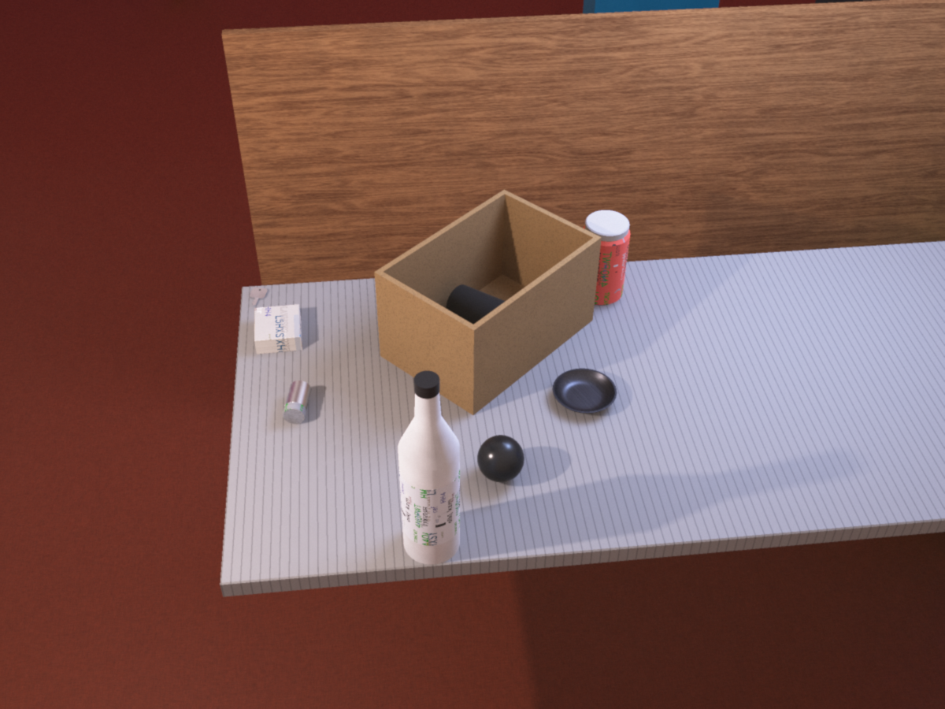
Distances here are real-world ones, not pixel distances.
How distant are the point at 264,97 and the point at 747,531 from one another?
46.27 inches

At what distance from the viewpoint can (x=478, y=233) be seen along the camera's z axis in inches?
69.19

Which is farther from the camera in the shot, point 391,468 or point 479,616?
point 479,616

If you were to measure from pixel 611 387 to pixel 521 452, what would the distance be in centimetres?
22.6

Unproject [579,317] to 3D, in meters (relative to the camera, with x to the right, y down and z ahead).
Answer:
(0.175, -0.060, 1.747)

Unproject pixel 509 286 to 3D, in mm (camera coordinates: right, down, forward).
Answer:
(63, -118, 1850)

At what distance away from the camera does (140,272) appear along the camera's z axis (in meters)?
3.022

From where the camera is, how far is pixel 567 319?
171.5cm

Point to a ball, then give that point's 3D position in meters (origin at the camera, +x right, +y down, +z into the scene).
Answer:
(500, 458), at (0.039, 0.144, 1.478)

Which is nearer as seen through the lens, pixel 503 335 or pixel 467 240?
pixel 503 335

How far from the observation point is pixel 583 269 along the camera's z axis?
1.676m

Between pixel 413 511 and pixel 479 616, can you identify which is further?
pixel 479 616

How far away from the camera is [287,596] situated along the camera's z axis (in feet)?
7.267

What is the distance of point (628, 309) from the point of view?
1.811m

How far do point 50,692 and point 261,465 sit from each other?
34.07 inches

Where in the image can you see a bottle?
(429, 478)

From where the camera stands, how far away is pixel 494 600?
221.1 cm

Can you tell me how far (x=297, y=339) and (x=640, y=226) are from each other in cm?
89.9

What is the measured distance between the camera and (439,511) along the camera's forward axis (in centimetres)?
134.6
